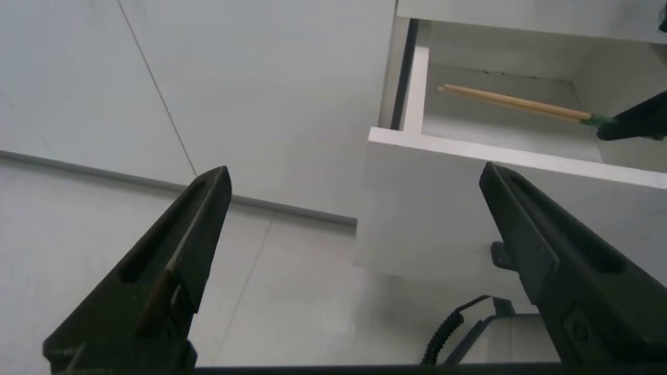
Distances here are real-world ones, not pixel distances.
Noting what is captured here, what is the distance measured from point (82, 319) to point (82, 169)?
42.61 inches

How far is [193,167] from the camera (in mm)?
721

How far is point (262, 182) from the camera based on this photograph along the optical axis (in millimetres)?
707

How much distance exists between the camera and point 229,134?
24.62 inches

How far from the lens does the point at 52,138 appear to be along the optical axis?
0.763 meters

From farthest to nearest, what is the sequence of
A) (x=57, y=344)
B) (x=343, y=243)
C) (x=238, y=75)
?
(x=343, y=243)
(x=238, y=75)
(x=57, y=344)

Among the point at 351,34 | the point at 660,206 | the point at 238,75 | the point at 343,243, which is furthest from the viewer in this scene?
the point at 343,243

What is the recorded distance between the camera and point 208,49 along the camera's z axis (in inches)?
19.74

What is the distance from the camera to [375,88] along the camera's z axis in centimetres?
48.9

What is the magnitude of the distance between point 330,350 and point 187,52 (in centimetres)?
59.5

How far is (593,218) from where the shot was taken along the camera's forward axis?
0.852 feet

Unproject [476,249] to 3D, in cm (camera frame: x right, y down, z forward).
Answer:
(14.3, 6.1, 33.3)

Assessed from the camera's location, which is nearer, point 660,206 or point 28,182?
point 660,206

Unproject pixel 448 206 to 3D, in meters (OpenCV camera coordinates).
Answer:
(0.102, 0.016, 0.295)

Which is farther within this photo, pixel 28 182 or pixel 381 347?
pixel 28 182

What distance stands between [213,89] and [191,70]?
0.041 m

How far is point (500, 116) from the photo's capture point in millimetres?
568

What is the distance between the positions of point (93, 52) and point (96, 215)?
48.5 centimetres

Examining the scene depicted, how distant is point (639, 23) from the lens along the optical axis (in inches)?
14.08

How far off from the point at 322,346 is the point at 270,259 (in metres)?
0.234

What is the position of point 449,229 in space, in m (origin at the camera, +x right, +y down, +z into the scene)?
(0.111, 0.039, 0.318)

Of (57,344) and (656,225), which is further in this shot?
(656,225)

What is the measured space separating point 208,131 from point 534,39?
59.4 centimetres
